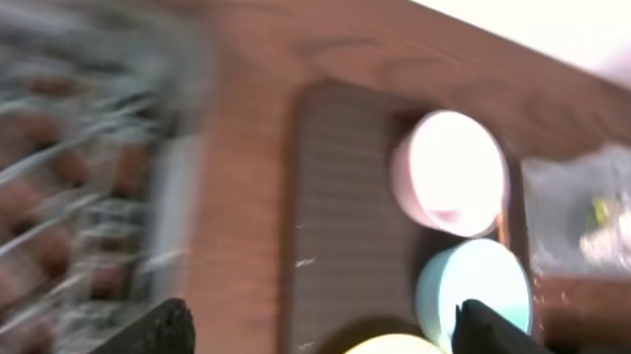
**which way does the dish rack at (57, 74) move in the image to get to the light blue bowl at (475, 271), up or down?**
down

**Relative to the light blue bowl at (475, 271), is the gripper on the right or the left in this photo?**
left

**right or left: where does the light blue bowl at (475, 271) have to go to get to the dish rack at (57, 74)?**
left

